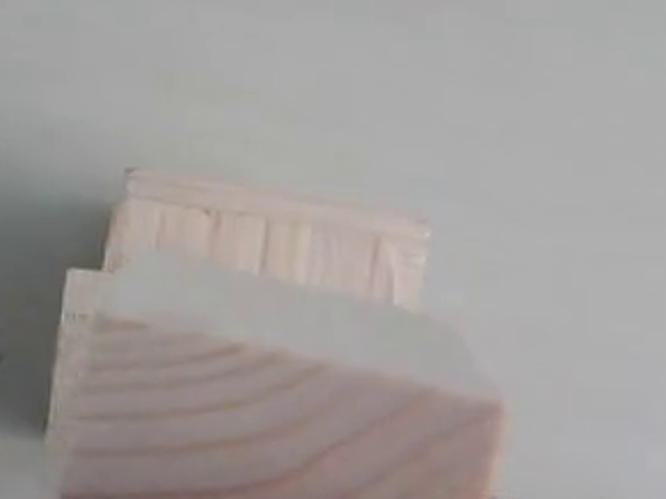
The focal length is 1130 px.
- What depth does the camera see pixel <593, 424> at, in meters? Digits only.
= 0.376
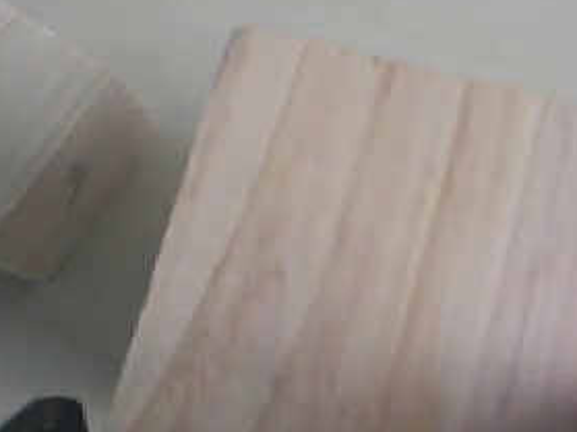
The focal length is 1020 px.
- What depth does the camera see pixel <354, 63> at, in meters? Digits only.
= 0.130
